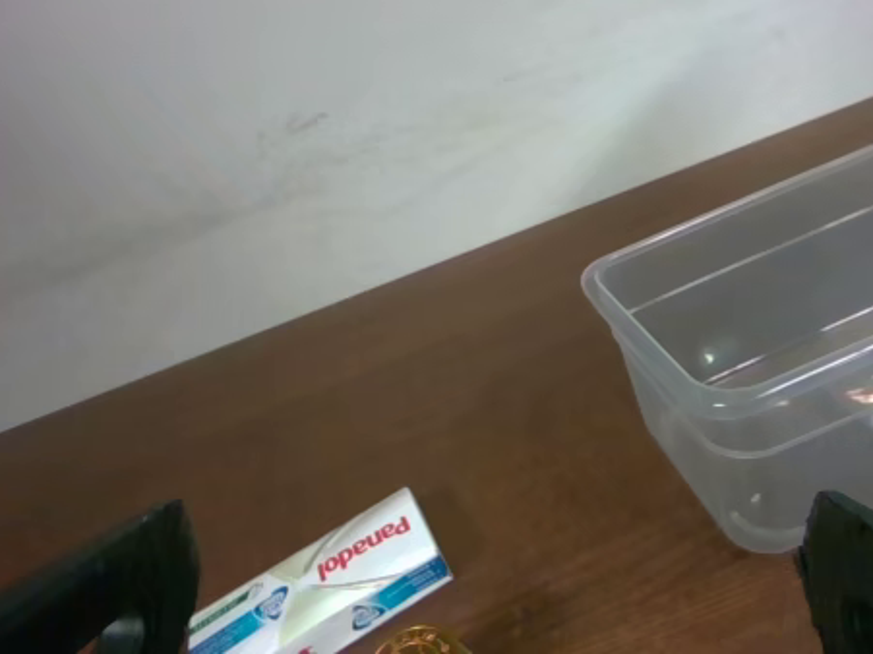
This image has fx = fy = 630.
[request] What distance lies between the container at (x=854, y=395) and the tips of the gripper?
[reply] approx. 17.0 cm
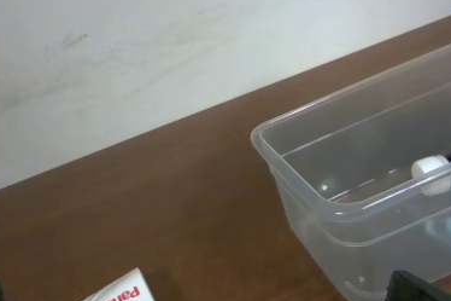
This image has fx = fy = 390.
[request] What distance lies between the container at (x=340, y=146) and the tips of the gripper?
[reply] approx. 25.5 cm
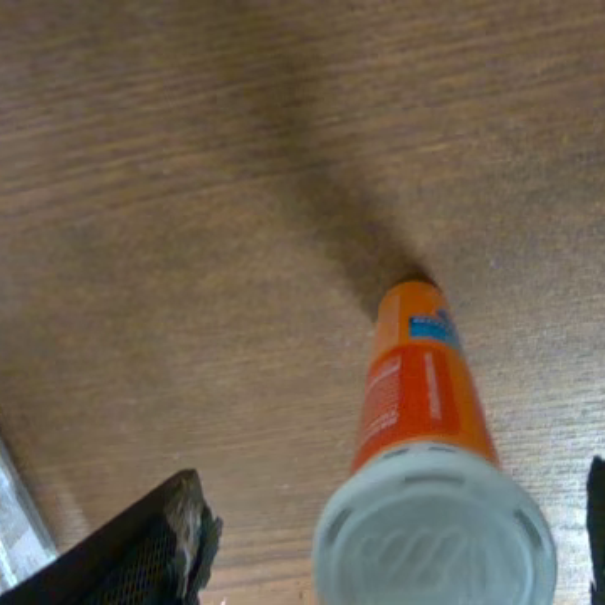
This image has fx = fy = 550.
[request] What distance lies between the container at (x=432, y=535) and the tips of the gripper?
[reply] approx. 2.3 cm
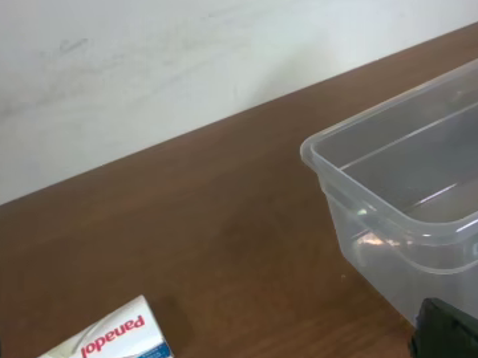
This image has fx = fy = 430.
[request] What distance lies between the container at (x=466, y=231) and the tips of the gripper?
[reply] approx. 15.4 cm
